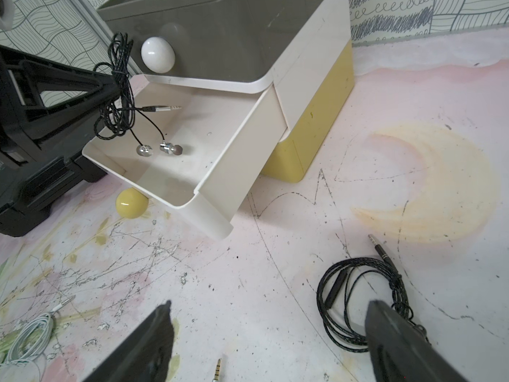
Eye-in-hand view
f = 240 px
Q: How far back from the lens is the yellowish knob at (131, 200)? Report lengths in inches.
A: Somewhere near 9.1 inches.
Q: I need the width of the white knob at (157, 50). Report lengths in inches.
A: 1.1 inches or so.
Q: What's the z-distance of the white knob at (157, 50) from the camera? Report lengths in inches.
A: It's roughly 8.5 inches from the lens.
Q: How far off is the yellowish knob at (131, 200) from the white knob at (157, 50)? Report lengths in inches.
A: Roughly 5.2 inches in a straight line.
